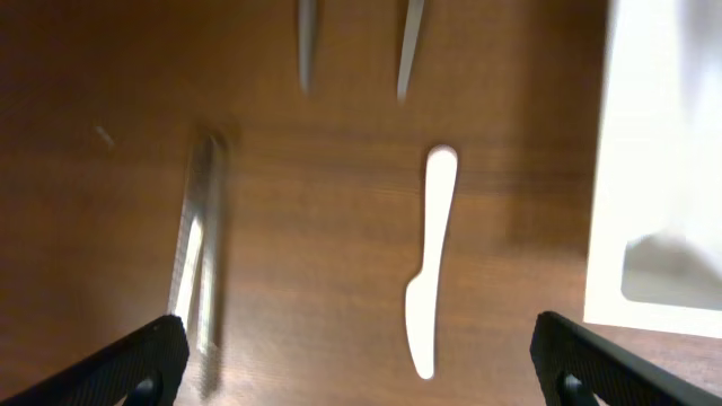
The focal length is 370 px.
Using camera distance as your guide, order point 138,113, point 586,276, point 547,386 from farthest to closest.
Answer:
point 138,113 → point 586,276 → point 547,386

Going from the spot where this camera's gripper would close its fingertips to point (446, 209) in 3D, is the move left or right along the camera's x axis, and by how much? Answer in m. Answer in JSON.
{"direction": "right", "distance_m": 0.064}

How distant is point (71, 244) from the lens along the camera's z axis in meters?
0.343

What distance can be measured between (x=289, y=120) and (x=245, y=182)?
65 millimetres

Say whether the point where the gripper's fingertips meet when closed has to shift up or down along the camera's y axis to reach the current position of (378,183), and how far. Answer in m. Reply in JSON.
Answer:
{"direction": "up", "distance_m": 0.050}

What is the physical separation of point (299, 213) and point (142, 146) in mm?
162

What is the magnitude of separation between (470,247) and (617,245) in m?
0.106

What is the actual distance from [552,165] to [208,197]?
0.282 metres

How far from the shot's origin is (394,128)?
0.295 metres

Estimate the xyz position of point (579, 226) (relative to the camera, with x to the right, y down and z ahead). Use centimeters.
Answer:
(15.8, 1.6, 26.6)

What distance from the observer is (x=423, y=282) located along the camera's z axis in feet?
0.927

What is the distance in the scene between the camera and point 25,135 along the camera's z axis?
1.159 feet

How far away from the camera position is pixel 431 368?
28.4cm

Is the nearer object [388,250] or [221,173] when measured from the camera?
[388,250]

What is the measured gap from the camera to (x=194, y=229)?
1.050 ft

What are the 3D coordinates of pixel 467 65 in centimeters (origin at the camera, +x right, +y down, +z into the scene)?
(8.2, -10.8, 28.6)

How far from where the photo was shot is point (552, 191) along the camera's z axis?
0.273 m

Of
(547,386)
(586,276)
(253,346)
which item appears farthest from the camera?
(253,346)

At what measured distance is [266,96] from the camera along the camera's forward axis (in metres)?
0.312

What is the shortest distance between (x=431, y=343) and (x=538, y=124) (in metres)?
0.187

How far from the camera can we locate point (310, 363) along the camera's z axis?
30.2 cm

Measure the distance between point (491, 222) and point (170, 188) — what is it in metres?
0.274

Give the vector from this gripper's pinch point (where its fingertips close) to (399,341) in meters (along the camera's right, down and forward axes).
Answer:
(0.031, 0.074, 0.193)

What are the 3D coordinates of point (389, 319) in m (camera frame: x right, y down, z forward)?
(0.022, 0.091, 0.289)

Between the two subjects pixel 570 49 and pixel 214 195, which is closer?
pixel 570 49

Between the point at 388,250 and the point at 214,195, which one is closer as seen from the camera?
the point at 388,250

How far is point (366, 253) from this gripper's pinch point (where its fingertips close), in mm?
198
